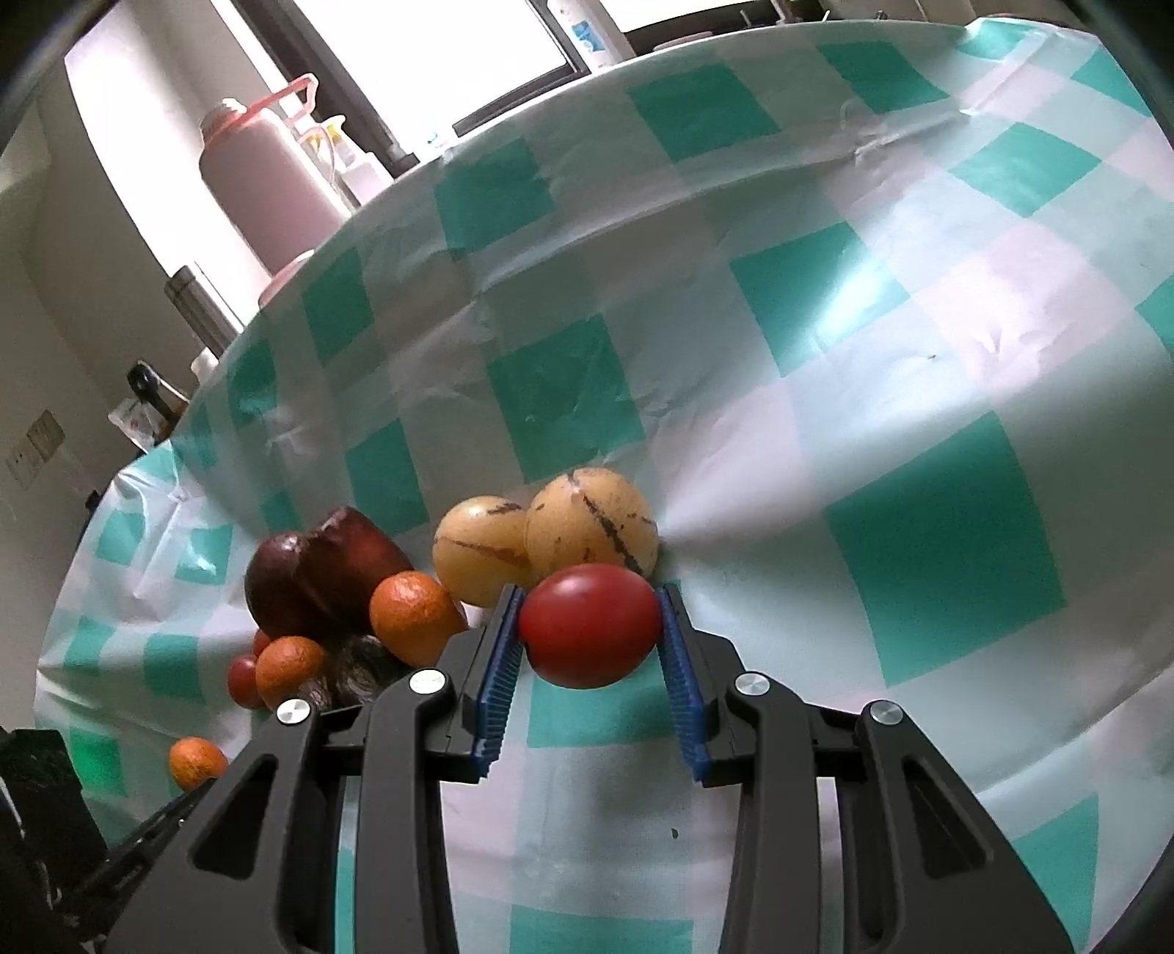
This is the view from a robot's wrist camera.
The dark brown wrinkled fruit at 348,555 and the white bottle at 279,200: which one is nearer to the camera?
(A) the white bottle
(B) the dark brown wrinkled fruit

B

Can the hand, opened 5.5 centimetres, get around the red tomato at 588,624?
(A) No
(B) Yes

B

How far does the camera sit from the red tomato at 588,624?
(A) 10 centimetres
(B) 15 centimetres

A

